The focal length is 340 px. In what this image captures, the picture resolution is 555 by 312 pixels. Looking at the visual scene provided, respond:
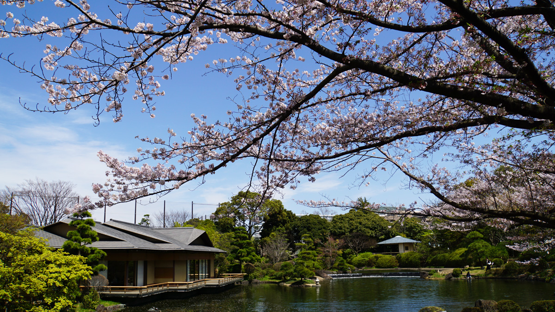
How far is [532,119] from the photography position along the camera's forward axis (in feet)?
11.6

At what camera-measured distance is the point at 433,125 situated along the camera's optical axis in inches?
165

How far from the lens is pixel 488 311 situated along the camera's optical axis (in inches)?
354

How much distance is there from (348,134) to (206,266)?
19.1m

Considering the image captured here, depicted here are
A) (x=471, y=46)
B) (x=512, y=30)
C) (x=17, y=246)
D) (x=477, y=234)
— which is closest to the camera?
(x=471, y=46)

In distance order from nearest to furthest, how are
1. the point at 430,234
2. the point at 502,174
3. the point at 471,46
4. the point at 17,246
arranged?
the point at 471,46 < the point at 502,174 < the point at 17,246 < the point at 430,234

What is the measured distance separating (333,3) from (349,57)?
59 centimetres

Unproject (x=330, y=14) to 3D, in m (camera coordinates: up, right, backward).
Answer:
(1.45, 0.54, -3.44)

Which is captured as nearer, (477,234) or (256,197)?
(477,234)

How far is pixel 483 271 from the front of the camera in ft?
65.6

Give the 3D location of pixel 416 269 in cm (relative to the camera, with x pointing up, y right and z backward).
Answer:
(-886, 1083, -2631)

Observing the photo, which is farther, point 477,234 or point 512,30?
point 477,234

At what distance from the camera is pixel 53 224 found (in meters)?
16.4

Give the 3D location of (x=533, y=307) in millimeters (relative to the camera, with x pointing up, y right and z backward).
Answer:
(-3854, 6492, -8547)

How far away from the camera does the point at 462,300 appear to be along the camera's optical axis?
1238 cm

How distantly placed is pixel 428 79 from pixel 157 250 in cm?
1659

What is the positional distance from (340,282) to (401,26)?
20.9 meters

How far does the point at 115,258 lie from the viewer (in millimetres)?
15742

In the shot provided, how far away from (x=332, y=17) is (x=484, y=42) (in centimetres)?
150

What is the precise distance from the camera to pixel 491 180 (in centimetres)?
617

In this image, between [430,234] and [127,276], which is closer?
[127,276]

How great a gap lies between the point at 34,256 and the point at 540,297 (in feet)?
53.0

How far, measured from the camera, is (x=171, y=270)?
17859 mm
